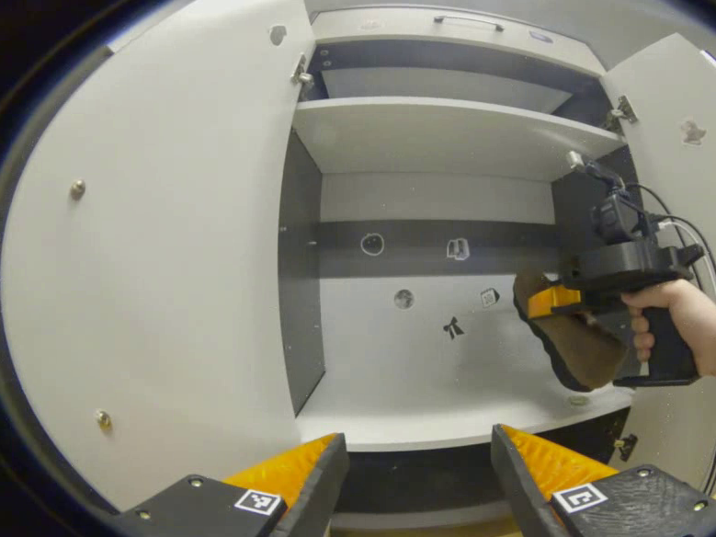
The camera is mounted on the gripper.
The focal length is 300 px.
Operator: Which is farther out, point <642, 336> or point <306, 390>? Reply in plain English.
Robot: Point <306, 390> is the more distant one.
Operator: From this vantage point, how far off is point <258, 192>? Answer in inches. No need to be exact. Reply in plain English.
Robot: Looks like 9 in.
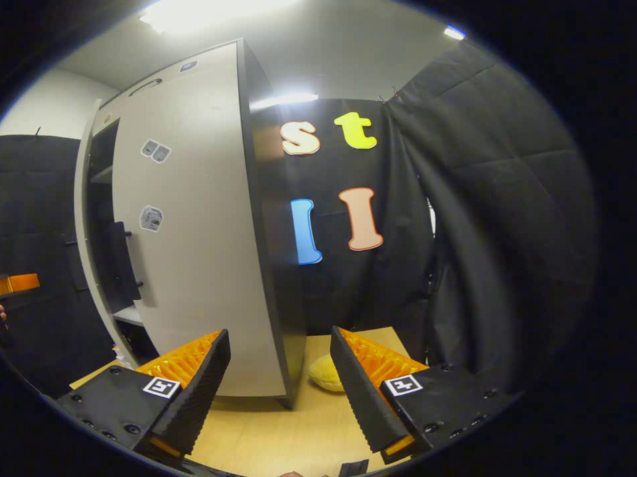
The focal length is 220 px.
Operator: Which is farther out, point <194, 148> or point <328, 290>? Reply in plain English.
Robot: Point <328, 290> is the more distant one.
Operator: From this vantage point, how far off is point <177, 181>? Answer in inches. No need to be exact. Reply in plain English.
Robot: Looks like 10 in.
